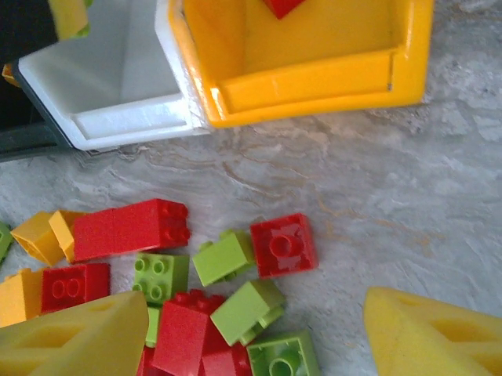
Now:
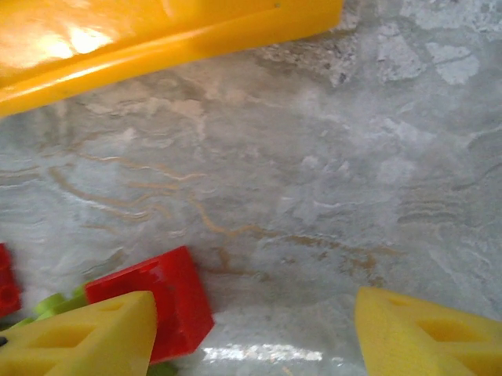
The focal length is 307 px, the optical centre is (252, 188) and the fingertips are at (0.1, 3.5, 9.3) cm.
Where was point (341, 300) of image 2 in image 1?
[402, 263]
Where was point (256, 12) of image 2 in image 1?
[378, 92]
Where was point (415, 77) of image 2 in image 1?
[464, 134]
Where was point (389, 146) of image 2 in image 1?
[444, 172]
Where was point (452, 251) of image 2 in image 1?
[480, 240]
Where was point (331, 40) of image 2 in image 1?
[413, 107]
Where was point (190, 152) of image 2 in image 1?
[316, 162]
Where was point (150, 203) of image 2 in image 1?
[285, 189]
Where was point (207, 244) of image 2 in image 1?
[319, 218]
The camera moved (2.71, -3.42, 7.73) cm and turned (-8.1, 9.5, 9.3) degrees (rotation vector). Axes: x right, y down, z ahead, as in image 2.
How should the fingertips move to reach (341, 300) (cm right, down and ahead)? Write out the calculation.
Same point in image 1: (402, 263)
Lens distortion: small
With the camera's turn undone = (402, 263) rotated by (8.1, -9.5, -9.3) degrees = (347, 196)
Parallax in y = 196 − 300 = -104 px
Pixels from centre = 196 − 188 = 8 px
Depth = (focal length × move down − pixels from centre × move ahead) ÷ parallax = (307 × (-3.42) − 8 × 7.73) ÷ (-104) = (-1049.94 − 61.84) ÷ (-104) = -1111.78 ÷ (-104) = 10.7 cm
Right of the camera = (x − centre x) × depth ÷ focal length = (341 − 252) × 10.7 ÷ 307 = 3.1 cm
Down from the camera = (y − centre y) × depth ÷ focal length = (300 − 188) × 10.7 ÷ 307 = 3.9 cm
Offset = (right, down, depth) − fingertips = (3.1, 3.9, 10.7) − (0.1, 3.5, 9.3) = (3.0, 0.4, 1.4) cm
Between the fingers? maybe
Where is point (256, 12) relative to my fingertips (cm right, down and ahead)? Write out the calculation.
Same point in image 1: (378, 92)
Lens distortion: small
With the camera's turn undone = (378, 92) rotated by (8.1, -9.5, -9.3) degrees = (307, 32)
Parallax in x = 307 − 256 = 51 px
Pixels from centre = 307 − 252 = 55 px
Depth = (focal length × move right − pixels from centre × move ahead) ÷ parallax = (307 × 2.71 − 55 × 7.73) ÷ 51 = (831.97 − 425.15) ÷ 51 = 406.82 ÷ 51 = 8.0 cm
Right of the camera = (x − centre x) × depth ÷ focal length = (256 − 252) × 8.0 ÷ 307 = 0.1 cm
Down from the camera = (y − centre y) × depth ÷ focal length = (12 − 188) × 8.0 ÷ 307 = -4.6 cm
Offset = (right, down, depth) − fingertips = (0.1, -4.6, 8.0) − (0.1, 3.5, 9.3) = (0.0, -8.1, -1.3) cm
Between the fingers? no
